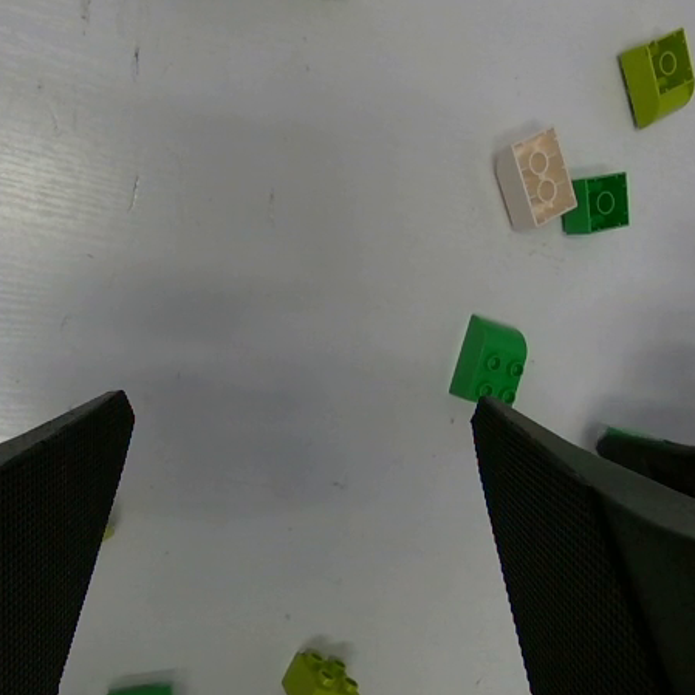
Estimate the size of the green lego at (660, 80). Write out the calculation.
Actual size ~ 4.2 cm
Edges: (651, 43), (669, 114)
Size in pixels = sqrt((669 - 651)**2 + (114 - 43)**2) = 73 px
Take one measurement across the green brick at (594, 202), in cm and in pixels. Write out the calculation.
Actual size ~ 3.2 cm
Edges: (591, 178), (599, 231)
Size in pixels = sqrt((599 - 591)**2 + (231 - 178)**2) = 54 px
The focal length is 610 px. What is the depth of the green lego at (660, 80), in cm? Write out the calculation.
Depth = focal length * actual size / size in pixels = 610 * 4.2 / 73 = 35.1 cm
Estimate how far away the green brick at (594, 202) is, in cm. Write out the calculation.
Depth = focal length * actual size / size in pixels = 610 * 3.2 / 54 = 36.1 cm
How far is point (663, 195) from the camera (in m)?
0.389
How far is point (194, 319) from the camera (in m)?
0.289
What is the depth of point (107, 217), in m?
0.269
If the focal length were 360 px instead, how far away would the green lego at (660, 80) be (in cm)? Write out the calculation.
Depth = focal length * actual size / size in pixels = 360 * 4.2 / 73 = 20.7 cm
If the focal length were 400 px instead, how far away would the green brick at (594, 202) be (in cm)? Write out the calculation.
Depth = focal length * actual size / size in pixels = 400 * 3.2 / 54 = 23.7 cm
